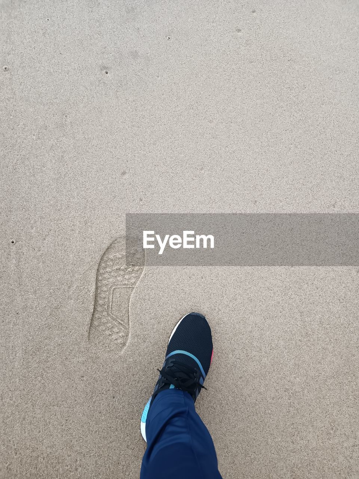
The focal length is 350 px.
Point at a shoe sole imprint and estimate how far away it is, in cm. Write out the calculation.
Pixel: (115, 295)
Endpoints: (106, 348), (125, 237)
Apparent span = sqrt((125 - 106)^2 + (348 - 237)^2) = 113 px
Physical span: about 25.4 cm
Distance = focal length * physical span / apparent span = 350 * 25.4 / 113 = 78.7 cm
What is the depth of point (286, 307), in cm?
80.3
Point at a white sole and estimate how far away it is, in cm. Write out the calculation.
Pixel: (148, 402)
Endpoints: (140, 432), (187, 313)
Apparent span = sqrt((187 - 140)^2 + (432 - 313)^2) = 128 px
Physical span: about 26.7 cm
Distance = focal length * physical span / apparent span = 350 * 26.7 / 128 = 73.0 cm
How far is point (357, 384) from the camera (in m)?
0.782
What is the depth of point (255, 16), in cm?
90.9
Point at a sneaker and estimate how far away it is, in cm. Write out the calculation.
Pixel: (184, 360)
Endpoints: (145, 440), (205, 317)
Apparent span = sqrt((205 - 145)^2 + (440 - 317)^2) = 137 px
Physical span: about 29.5 cm
Distance = focal length * physical span / apparent span = 350 * 29.5 / 137 = 75.4 cm
